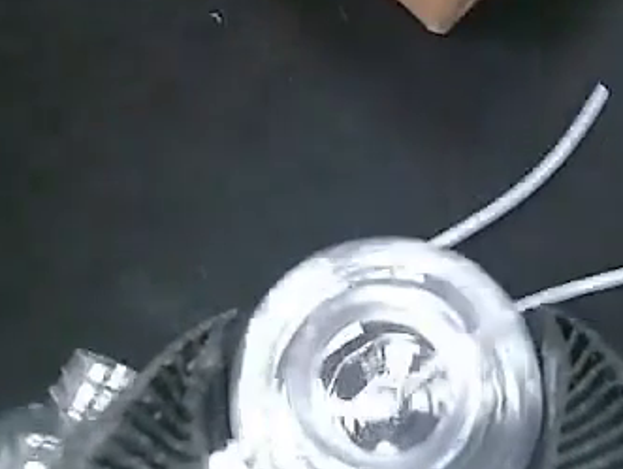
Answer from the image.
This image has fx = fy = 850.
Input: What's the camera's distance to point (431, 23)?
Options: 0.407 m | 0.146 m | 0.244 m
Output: 0.244 m
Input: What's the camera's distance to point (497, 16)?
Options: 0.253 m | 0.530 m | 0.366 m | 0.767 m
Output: 0.253 m
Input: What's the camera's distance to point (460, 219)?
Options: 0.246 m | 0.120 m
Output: 0.246 m
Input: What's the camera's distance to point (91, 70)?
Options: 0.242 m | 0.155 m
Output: 0.242 m
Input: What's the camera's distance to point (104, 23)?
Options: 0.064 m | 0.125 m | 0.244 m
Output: 0.244 m
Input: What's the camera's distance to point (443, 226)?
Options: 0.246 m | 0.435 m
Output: 0.246 m
